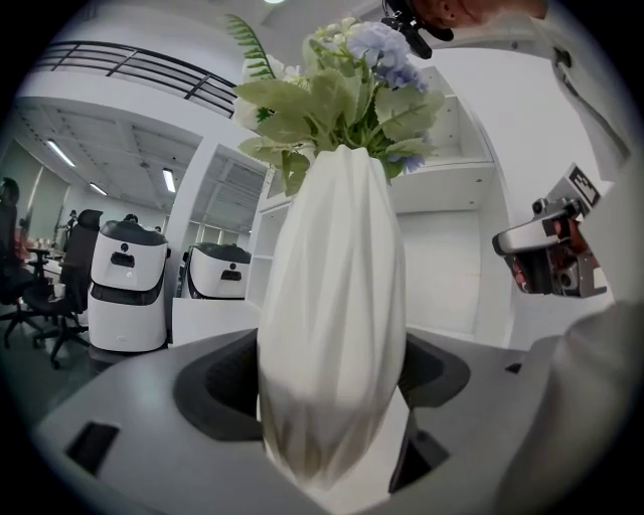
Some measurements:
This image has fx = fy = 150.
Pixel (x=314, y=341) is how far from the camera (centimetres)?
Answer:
6.6
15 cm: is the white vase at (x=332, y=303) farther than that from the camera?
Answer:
No.
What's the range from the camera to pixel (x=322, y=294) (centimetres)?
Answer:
7.3
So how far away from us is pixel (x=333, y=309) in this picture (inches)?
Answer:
2.7
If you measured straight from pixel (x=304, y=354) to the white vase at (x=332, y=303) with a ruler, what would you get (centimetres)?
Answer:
2.9
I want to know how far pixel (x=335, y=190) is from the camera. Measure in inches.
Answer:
3.3
